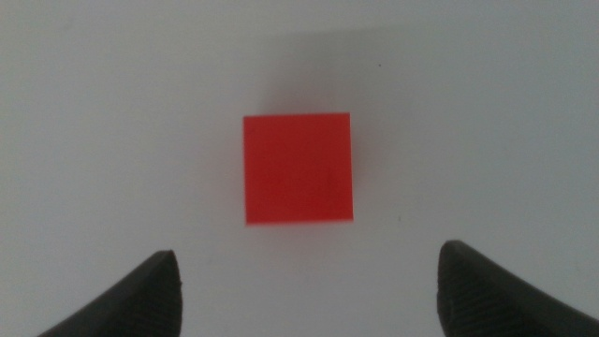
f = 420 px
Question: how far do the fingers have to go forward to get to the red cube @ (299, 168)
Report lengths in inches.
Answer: 3 inches

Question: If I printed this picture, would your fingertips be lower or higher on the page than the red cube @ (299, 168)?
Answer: lower

